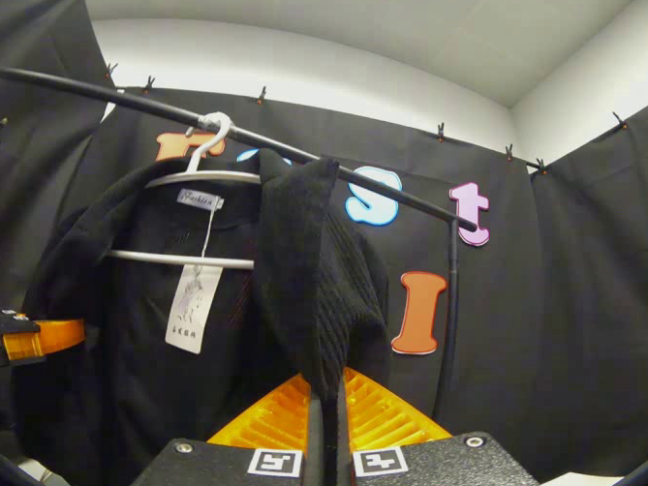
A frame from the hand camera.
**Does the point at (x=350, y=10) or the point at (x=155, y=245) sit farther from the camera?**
point at (x=350, y=10)

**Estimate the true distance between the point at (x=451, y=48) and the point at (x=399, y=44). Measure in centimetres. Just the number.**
45

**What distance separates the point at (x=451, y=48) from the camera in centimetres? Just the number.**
195

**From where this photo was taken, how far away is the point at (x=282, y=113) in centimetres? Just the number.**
120

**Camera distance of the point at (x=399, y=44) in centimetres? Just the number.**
205

